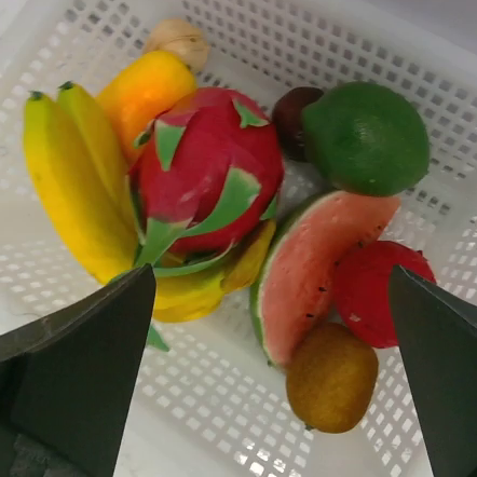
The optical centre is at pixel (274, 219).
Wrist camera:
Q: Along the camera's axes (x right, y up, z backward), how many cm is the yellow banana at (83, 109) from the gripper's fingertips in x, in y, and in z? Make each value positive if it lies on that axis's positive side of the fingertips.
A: (-11.3, 8.7, -10.4)
